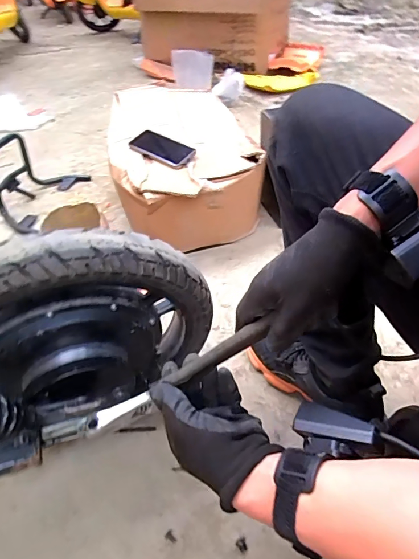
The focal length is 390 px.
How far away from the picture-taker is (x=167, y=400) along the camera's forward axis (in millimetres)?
378

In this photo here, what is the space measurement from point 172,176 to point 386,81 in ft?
5.383

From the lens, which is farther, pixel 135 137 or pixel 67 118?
pixel 67 118

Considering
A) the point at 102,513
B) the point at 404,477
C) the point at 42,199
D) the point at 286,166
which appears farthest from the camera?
the point at 42,199

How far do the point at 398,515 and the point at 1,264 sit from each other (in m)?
0.360

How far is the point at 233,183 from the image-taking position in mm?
878

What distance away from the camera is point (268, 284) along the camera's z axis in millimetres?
328

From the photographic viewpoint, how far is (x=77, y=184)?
1.273 m

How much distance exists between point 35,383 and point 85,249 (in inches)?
6.63

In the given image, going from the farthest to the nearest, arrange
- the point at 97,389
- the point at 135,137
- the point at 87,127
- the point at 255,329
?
the point at 87,127
the point at 135,137
the point at 97,389
the point at 255,329

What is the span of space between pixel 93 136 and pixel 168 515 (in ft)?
4.760

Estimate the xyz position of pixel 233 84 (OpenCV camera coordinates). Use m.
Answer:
(0.115, -0.937, 1.771)

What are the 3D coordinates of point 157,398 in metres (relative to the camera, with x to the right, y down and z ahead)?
(-0.049, 0.110, 0.387)

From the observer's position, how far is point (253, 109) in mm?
1712

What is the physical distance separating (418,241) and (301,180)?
14.7 cm

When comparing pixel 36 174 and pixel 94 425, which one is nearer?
pixel 94 425

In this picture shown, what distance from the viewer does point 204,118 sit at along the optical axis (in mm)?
1029

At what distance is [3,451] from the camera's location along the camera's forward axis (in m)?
0.411

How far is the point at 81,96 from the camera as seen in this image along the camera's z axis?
202.6 centimetres

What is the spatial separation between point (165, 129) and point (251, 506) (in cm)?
88.8

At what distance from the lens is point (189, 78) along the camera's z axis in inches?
70.04

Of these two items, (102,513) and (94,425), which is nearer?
(94,425)

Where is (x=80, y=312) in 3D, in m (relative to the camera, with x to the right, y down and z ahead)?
(-0.142, 0.031, 0.441)
